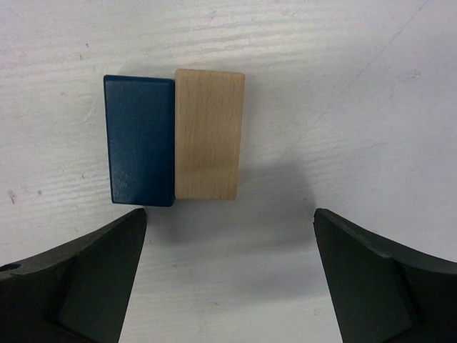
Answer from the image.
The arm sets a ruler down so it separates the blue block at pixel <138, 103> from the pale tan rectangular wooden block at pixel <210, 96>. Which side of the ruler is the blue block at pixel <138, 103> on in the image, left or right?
left
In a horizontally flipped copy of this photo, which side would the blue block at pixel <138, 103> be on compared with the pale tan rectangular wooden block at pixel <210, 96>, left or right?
right
